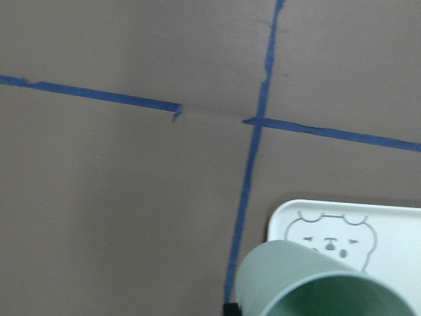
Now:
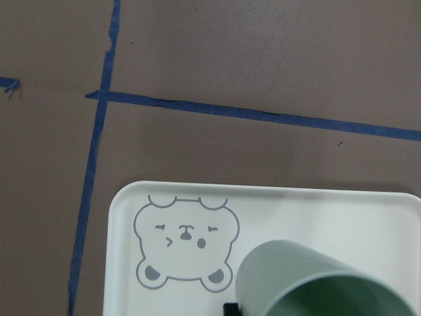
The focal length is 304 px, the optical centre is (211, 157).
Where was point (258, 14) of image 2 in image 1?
[397, 54]
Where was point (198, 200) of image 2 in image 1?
[342, 216]
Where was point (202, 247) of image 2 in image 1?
[344, 257]
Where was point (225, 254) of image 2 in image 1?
[362, 263]
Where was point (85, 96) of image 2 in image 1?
[243, 121]
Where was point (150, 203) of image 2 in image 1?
[299, 218]
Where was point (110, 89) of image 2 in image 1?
[264, 116]
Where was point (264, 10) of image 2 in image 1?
[403, 50]
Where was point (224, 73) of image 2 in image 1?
[366, 105]
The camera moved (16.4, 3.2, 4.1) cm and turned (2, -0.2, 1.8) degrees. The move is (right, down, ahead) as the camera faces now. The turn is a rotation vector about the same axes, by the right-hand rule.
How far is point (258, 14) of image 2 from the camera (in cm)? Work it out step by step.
Match in image 1: (397, 54)
Lens distortion: small
With the camera's turn undone = (397, 54) rotated by (-2, 0.2, -1.8) degrees = (393, 60)
Shift in x = 393 - 258 = 135 px
Pixels from centre = 393 - 211 = 182 px
Depth = (focal length · move right - pixels from centre · move ahead) / shift = (304 · 16.4 - 182 · 4.1) / 135 = (4985.6 - 746.2) / 135 = 4239.4 / 135 = 31.4 cm
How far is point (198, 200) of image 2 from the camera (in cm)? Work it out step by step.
Match in image 1: (342, 216)
Lens distortion: small
With the camera's turn undone = (342, 216) rotated by (-2, 0.2, -1.8) degrees = (346, 223)
Shift in x = 346 - 198 = 148 px
Pixels from centre = 346 - 211 = 135 px
Depth = (focal length · move right - pixels from centre · move ahead) / shift = (304 · 16.4 - 135 · 4.1) / 148 = (4985.6 - 553.5) / 148 = 4432.1 / 148 = 29.9 cm
